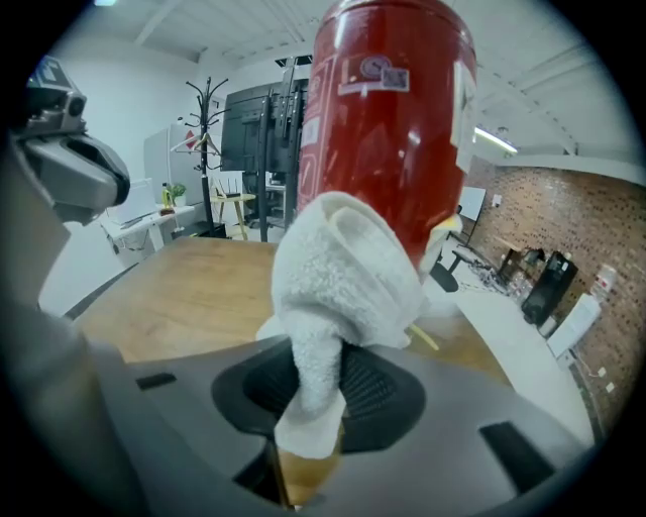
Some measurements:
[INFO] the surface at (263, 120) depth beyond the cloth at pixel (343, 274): 65 cm
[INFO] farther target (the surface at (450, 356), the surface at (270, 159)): The surface at (270, 159)
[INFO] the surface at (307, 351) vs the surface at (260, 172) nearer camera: The surface at (307, 351)
